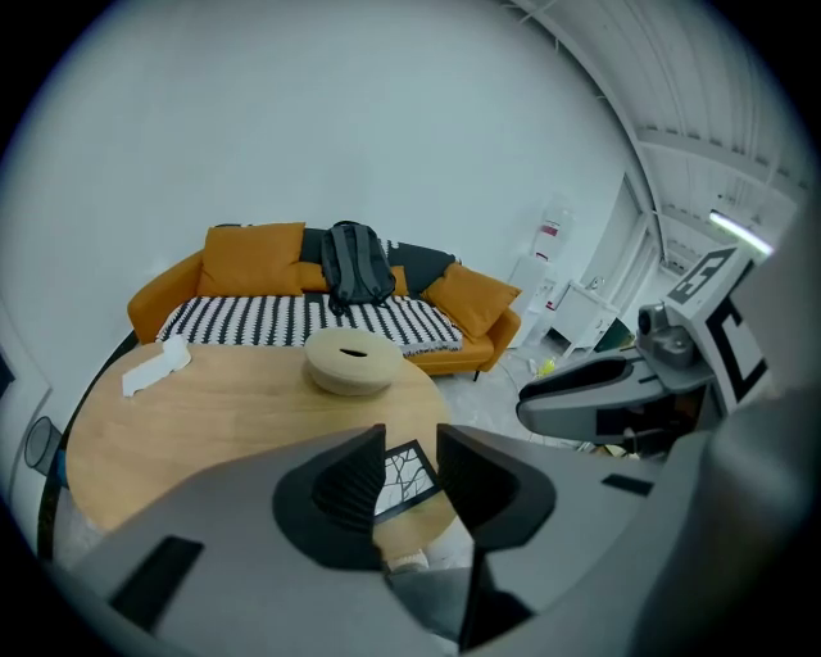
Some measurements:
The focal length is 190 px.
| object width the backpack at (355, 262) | 32.5 centimeters |
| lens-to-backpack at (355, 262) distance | 91.3 centimeters |
